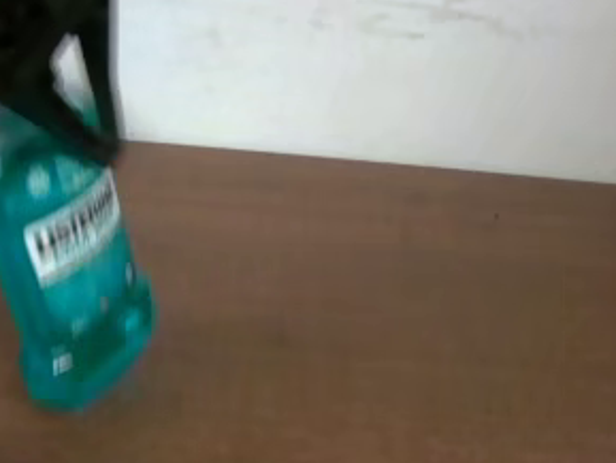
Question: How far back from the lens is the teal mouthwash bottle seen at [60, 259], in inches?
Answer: about 10.9 inches

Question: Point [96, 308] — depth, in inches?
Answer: about 11.9 inches

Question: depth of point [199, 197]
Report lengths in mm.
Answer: about 545 millimetres

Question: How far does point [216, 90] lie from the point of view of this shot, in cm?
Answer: about 61.3 centimetres

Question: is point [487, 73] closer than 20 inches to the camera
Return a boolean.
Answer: false

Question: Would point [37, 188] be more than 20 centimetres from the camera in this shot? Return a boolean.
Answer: true

